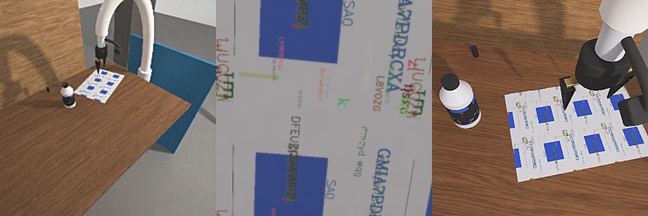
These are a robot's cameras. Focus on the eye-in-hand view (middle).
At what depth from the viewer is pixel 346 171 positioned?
25.4cm

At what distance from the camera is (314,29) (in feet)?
0.751

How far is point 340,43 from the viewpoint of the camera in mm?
231

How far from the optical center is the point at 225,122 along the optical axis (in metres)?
0.246

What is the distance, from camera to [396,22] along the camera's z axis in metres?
0.227

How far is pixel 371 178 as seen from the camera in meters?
0.255

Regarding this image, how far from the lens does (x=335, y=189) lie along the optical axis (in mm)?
258

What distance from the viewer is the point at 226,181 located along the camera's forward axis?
258 millimetres
